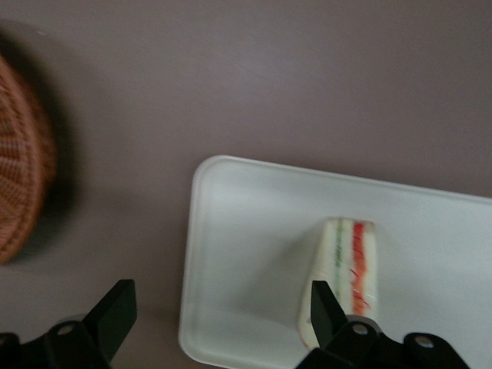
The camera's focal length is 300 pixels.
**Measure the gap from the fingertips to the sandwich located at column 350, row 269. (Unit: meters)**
approx. 0.163 m

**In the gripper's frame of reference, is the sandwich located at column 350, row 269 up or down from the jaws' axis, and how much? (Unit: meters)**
down: 0.044 m

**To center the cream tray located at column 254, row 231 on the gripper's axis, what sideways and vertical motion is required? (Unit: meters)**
right: 0.020 m and down: 0.023 m

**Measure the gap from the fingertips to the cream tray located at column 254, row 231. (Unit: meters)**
approx. 0.170 m

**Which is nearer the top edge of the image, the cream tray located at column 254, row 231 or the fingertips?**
the cream tray located at column 254, row 231

